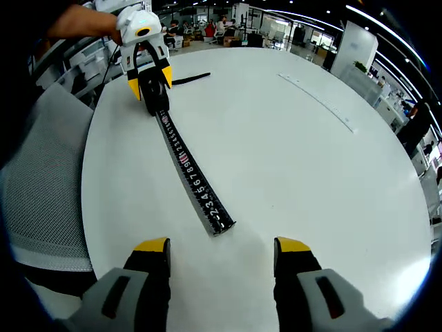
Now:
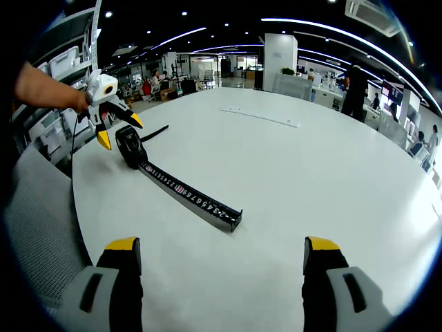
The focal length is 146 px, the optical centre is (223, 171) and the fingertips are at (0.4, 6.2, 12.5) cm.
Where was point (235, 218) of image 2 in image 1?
[225, 224]
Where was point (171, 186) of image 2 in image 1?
[177, 150]
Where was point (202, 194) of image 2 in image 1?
[203, 176]
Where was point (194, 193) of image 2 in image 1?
[196, 170]
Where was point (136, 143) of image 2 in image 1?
[157, 88]
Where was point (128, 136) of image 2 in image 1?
[148, 81]
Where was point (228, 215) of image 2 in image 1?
[219, 217]
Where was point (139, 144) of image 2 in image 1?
[161, 89]
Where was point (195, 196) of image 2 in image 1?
[195, 175]
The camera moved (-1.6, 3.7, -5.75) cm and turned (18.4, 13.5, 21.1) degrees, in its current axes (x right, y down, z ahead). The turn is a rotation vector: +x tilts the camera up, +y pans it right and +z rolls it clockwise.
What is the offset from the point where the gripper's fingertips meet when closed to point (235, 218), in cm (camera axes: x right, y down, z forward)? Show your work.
In image 1: (225, 224)
Lens distortion: small
Without the rotation = (225, 224) rotated by (-18.4, -13.5, -21.1) degrees = (221, 288)
Disparity in y = 288 − 218 = 70 px
Pixels from centre = 288 − 171 = 117 px
Depth = (focal length × move down − pixels from centre × move ahead) ÷ disparity = (146 × 3.7 − 117 × (-5.75)) ÷ 70 = (540.2 − (-672.75)) ÷ 70 = 1212.95 ÷ 70 = 17.3 cm
Right of the camera ≈ 1.5 cm
Down from the camera ≈ 5.8 cm
Offset = (right, down, depth) − fingertips = (1.5, 5.8, 17.3) − (0.4, 6.2, 12.5) = (1.1, -0.4, 4.8) cm
Between the fingers? no
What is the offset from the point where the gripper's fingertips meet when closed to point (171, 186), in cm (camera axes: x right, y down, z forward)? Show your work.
In image 1: (177, 150)
Lens distortion: small
Without the rotation = (177, 150) rotated by (-18.4, -13.5, -21.1) degrees = (138, 225)
Disparity in y = 225 − 186 = 39 px
Pixels from centre = 225 − 171 = 54 px
Depth = (focal length × move down − pixels from centre × move ahead) ÷ disparity = (146 × 3.7 − 54 × (-5.75)) ÷ 39 = (540.2 − (-310.5)) ÷ 39 = 850.7 ÷ 39 = 21.8 cm
Right of the camera ≈ -8.1 cm
Down from the camera ≈ 2.4 cm
Offset = (right, down, depth) − fingertips = (-8.1, 2.4, 21.8) − (0.4, 6.2, 12.5) = (-8.5, -3.8, 9.3) cm
Between the fingers? no
